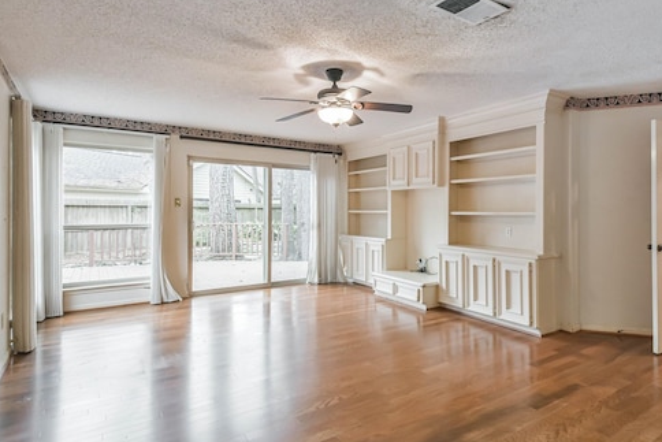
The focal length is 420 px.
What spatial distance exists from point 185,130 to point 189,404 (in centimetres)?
431

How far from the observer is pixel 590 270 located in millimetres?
4350

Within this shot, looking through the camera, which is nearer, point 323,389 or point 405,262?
point 323,389

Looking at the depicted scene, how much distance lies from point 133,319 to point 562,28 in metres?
5.22

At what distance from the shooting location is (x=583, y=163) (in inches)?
172

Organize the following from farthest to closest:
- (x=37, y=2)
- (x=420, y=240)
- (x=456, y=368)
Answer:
(x=420, y=240) → (x=456, y=368) → (x=37, y=2)

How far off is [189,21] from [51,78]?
82.7 inches

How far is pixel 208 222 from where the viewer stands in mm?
6687

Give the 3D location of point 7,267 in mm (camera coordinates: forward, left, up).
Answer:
(3977, 2882, -416)

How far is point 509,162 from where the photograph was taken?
5011 mm

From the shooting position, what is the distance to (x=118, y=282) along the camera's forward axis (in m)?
5.99

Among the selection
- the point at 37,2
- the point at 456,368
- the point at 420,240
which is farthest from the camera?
the point at 420,240

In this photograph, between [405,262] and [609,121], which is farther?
[405,262]

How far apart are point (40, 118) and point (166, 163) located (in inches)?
57.4

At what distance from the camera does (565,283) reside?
4.40 m

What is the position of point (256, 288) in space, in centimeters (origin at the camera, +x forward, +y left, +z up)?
(694, 119, -109)

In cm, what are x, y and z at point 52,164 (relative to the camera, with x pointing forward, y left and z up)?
(533, 335, 68)

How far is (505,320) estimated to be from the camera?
179 inches

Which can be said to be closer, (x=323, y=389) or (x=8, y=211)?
(x=323, y=389)

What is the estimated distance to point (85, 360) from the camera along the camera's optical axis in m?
3.82

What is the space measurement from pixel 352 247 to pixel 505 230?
2.93 metres

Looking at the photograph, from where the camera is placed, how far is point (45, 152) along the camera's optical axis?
5.32m

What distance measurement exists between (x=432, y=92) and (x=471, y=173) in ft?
5.69
